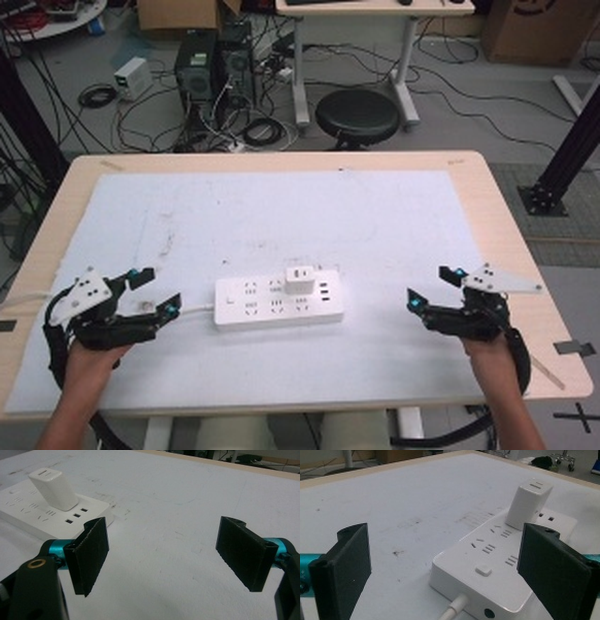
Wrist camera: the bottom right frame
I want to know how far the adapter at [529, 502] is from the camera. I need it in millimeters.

Approximately 262 millimeters.

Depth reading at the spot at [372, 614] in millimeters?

Approximately 187 millimeters.

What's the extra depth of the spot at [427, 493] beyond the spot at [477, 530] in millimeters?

Approximately 145 millimeters.

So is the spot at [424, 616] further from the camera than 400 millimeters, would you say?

No.

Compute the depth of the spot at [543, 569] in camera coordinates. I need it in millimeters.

Approximately 94 millimeters.

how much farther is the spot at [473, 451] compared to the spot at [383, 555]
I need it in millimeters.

Approximately 482 millimeters.

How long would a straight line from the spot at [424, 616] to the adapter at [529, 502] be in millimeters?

Approximately 169 millimeters.

